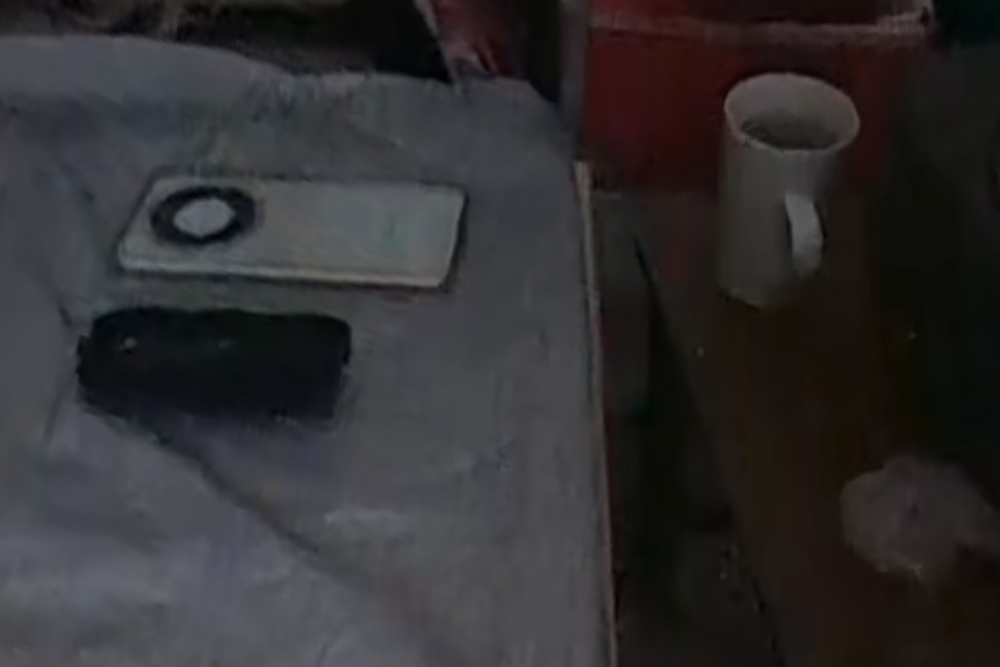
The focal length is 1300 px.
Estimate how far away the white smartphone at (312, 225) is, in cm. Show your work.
Edges: (131, 219), (459, 236)
Physical span parallel to the image plane ≈ 16.1 cm
Apparent span = sqrt((459 - 131)^2 + (236 - 219)^2) = 328 px
Depth = focal length * physical span / apparent span = 1300 * 16.1 / 328 = 63.8 cm
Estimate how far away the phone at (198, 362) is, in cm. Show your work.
Edges: (78, 356), (348, 362)
Physical span parallel to the image plane ≈ 11.3 cm
Apparent span = sqrt((348 - 78)^2 + (362 - 356)^2) = 270 px
Depth = focal length * physical span / apparent span = 1300 * 11.3 / 270 = 54.4 cm
